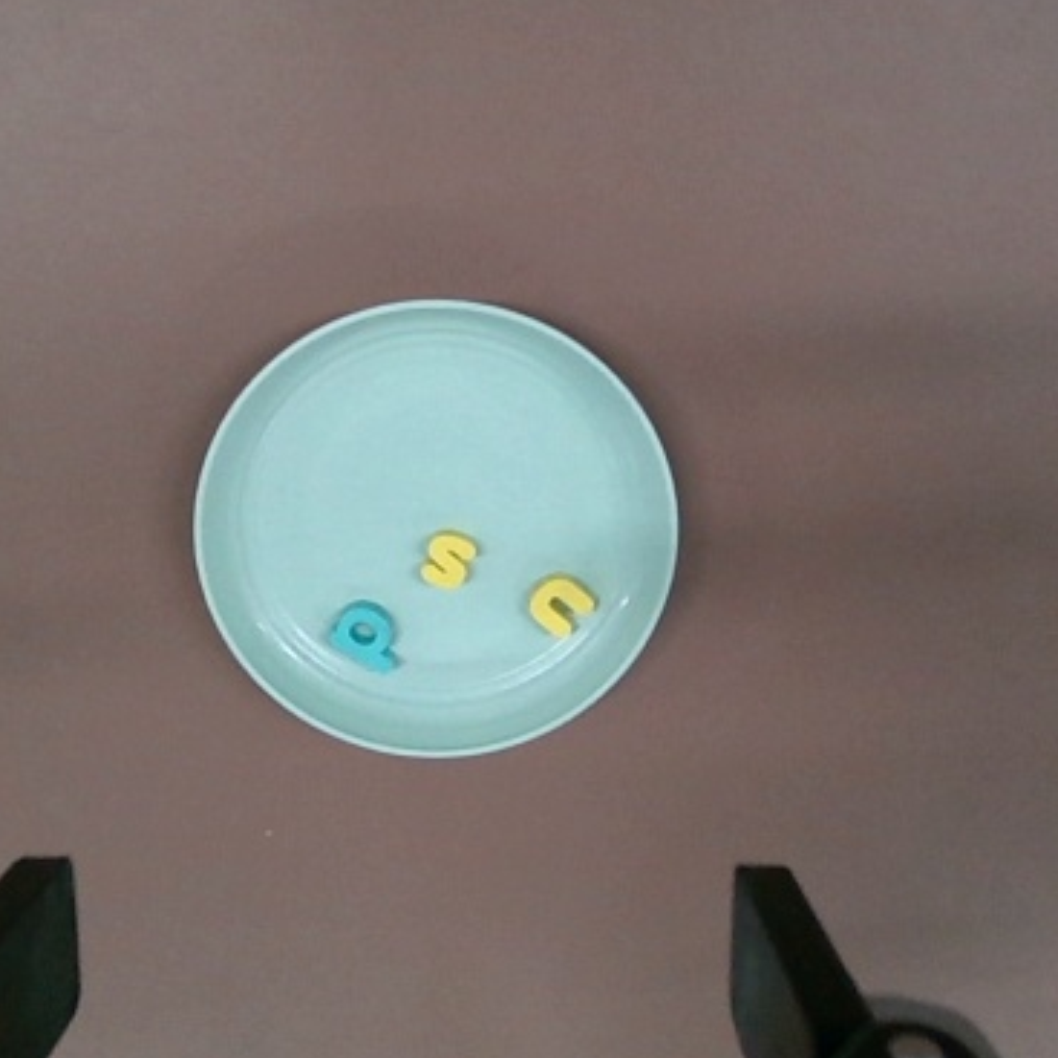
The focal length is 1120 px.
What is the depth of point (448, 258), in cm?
45.1
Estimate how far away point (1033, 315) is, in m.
0.46
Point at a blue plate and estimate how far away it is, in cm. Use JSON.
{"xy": [419, 419], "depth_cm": 46.6}
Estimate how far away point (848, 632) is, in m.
0.50
